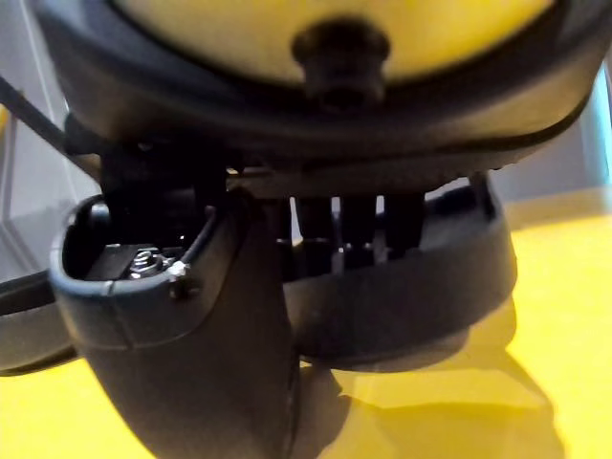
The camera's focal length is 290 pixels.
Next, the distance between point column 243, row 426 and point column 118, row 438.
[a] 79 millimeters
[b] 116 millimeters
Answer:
a
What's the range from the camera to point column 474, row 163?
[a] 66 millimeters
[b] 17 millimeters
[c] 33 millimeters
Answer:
a
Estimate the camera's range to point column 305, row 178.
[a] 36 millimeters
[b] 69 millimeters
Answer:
b
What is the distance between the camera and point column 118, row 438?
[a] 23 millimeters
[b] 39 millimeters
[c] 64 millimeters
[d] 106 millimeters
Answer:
d
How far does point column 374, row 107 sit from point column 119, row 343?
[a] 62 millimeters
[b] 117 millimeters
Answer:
a
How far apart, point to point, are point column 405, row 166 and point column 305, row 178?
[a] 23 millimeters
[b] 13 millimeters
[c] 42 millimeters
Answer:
a
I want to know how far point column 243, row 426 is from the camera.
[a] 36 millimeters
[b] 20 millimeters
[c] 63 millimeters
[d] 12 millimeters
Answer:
c
